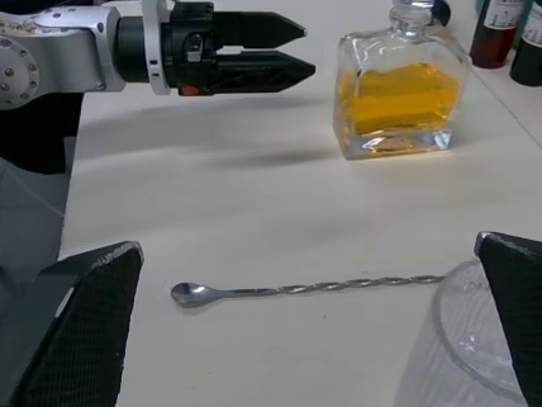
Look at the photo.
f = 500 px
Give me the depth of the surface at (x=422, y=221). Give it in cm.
36.1 cm.
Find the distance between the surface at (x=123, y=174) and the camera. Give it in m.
0.394 m.
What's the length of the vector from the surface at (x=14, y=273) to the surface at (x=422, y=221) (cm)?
117.4 cm.
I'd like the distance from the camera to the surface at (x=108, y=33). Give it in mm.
345 mm.
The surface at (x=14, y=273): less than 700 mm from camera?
No.
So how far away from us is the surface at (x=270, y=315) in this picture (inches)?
11.9 in.
